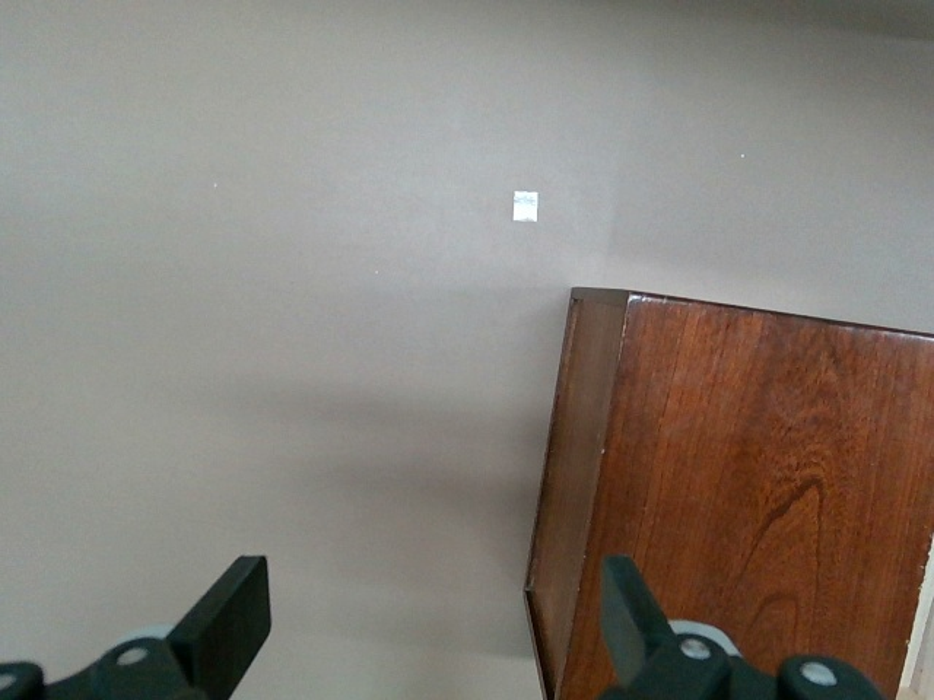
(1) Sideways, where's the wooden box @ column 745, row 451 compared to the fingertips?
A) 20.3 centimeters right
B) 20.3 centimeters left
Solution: A) 20.3 centimeters right
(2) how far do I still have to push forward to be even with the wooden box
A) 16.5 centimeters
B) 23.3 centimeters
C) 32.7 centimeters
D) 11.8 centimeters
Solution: B) 23.3 centimeters
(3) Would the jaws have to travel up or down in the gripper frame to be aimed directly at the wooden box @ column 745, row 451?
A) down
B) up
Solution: A) down
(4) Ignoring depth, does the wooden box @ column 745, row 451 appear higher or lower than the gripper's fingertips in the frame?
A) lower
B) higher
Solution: B) higher
